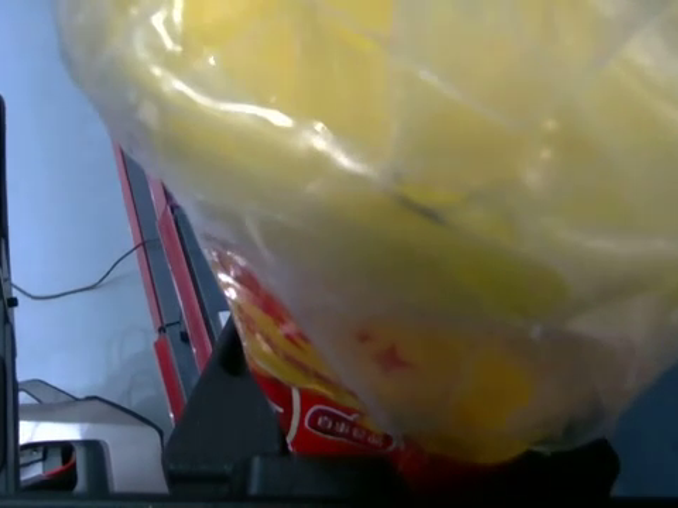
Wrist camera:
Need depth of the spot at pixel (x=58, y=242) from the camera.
119.7cm.
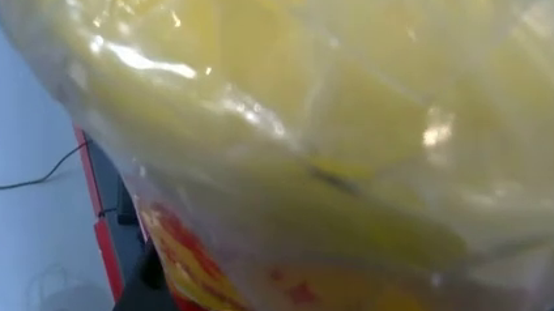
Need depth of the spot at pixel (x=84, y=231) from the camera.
112.8cm.
